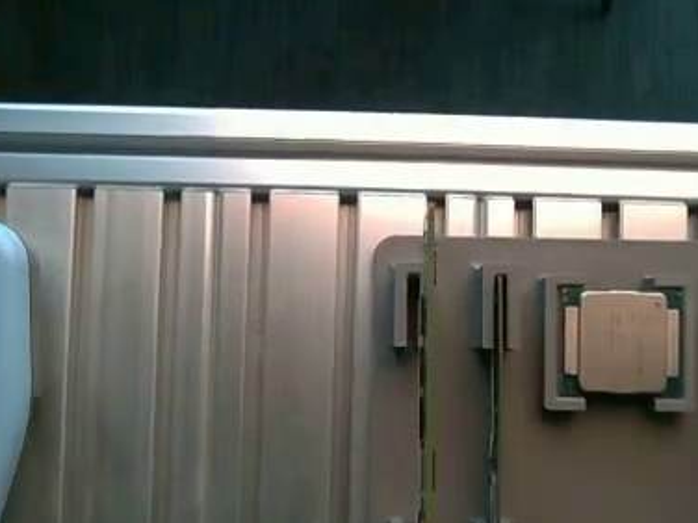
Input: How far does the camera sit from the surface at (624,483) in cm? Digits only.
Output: 31
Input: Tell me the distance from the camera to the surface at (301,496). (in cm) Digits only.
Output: 32
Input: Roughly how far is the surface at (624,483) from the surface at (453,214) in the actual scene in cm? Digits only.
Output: 14
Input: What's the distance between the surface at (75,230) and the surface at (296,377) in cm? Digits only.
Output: 12
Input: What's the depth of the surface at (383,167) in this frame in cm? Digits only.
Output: 34
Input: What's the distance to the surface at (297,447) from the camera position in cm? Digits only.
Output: 32
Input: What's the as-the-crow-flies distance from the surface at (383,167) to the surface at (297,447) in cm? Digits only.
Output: 13
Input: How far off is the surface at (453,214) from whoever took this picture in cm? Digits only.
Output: 33
